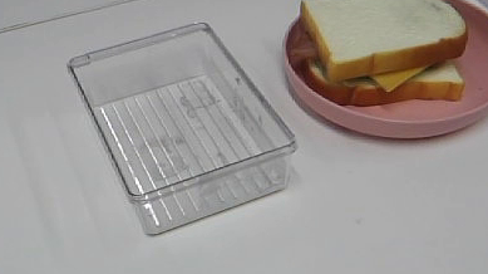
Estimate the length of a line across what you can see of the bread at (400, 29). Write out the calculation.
Physical span ≈ 13.5 cm
Edge pixels: (314, 41), (465, 21)
Apparent span = sqrt((465 - 314)^2 + (41 - 21)^2) = 152 px
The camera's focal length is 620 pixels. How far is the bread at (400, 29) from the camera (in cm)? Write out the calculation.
Distance = focal length * physical span / apparent span = 620 * 13.5 / 152 = 55.1 cm
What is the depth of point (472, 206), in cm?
48.0
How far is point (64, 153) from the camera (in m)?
0.535
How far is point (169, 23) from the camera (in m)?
0.665
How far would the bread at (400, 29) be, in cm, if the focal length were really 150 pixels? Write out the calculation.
Distance = focal length * physical span / apparent span = 150 * 13.5 / 152 = 13.3 cm
